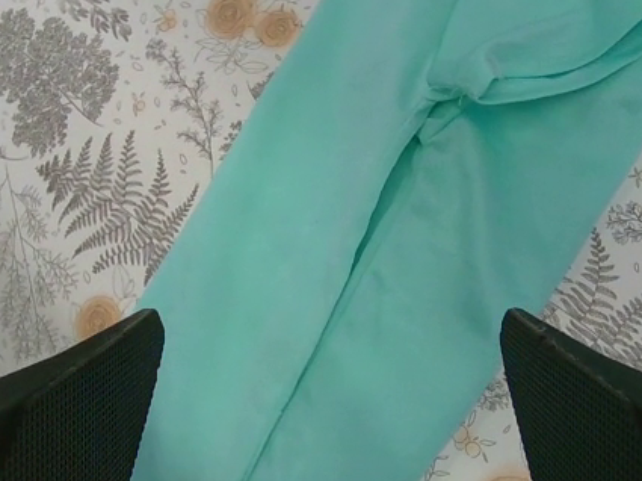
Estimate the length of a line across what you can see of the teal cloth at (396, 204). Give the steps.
True size ≈ 21.2 cm
Opposite edges: (253, 112), (545, 300)
Apparent size = √((545 - 253)² + (300 - 112)²) = 347 px
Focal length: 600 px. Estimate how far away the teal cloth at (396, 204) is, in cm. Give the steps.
Depth = focal length × true size / apparent size = 600 × 21.2 / 347 = 36.7 cm
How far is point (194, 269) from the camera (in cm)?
39.0
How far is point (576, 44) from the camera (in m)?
0.324
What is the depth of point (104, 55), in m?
0.450
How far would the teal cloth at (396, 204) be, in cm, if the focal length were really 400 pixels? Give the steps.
Depth = focal length × true size / apparent size = 400 × 21.2 / 347 = 24.4 cm
